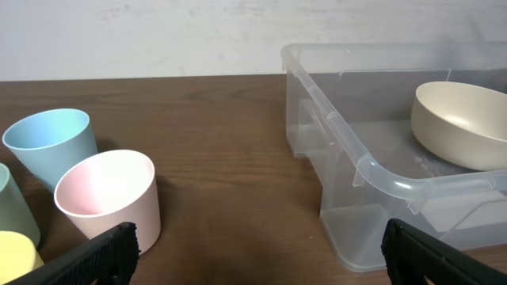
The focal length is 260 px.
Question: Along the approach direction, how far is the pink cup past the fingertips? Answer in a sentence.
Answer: Counting only the direction the gripper points, the pink cup is ahead of the jaw tips by 13.3cm.

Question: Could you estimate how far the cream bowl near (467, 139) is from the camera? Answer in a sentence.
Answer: The cream bowl lies at roughly 30.9cm from the camera.

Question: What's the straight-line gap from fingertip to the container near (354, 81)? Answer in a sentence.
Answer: The Euclidean distance from the gripper fingertips to the container near (354, 81) is 34.5cm.

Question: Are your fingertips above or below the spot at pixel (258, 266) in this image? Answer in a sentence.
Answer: The fingertips appear above the spot at pixel (258, 266) in the image.

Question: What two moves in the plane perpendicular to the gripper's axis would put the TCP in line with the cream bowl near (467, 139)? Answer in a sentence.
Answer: In the gripper's own frame, pointing the fingers straight at the cream bowl near (467, 139) calls for a shift of 25.8cm to the right and 6.0cm down.

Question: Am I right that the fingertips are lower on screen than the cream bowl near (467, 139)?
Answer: Yes.

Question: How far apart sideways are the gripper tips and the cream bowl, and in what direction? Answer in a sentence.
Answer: The lateral offset of the cream bowl from the gripper fingertips is 25.8cm to the right.

